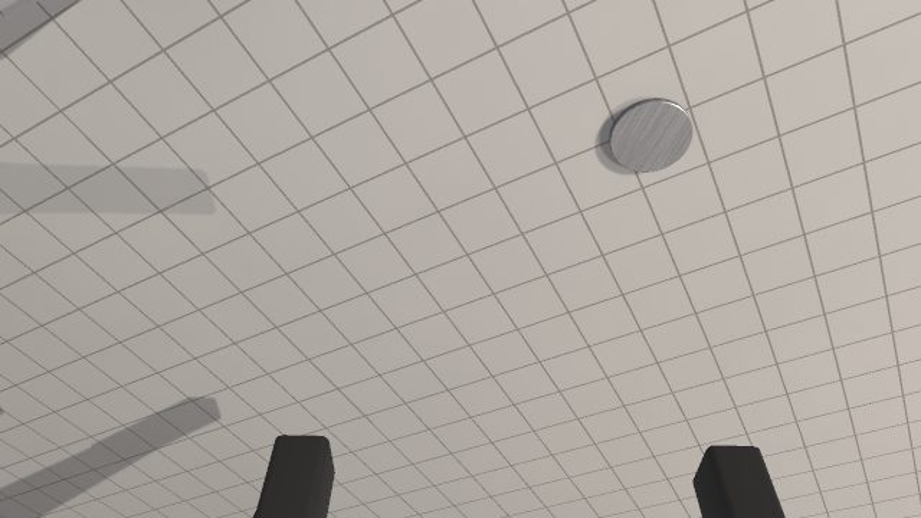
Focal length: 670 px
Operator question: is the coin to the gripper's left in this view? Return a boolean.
False

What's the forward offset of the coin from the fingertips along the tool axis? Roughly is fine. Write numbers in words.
Eight centimetres

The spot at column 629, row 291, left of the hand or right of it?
Right

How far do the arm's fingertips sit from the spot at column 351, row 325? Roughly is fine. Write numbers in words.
Ten centimetres

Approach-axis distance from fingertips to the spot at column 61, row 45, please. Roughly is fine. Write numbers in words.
Eight centimetres

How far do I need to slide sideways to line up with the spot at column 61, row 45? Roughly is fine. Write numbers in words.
Left by ten centimetres

